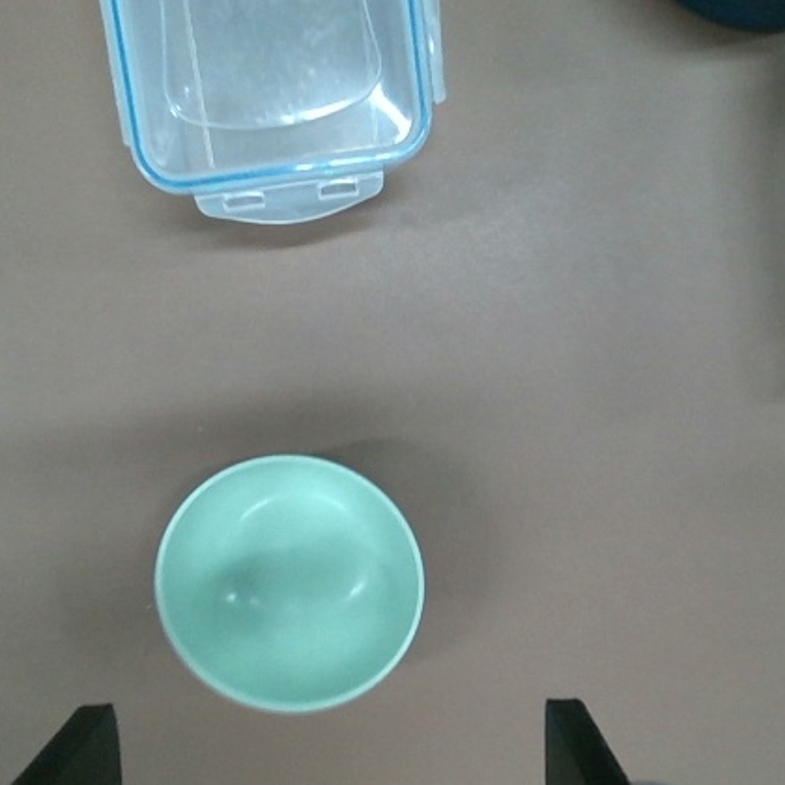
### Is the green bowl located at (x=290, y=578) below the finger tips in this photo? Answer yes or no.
No.

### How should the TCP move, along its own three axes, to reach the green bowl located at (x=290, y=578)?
0.037 meters to the left; 0.038 meters down; 0.236 meters forward.

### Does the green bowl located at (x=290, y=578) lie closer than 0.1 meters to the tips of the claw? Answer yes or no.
No.

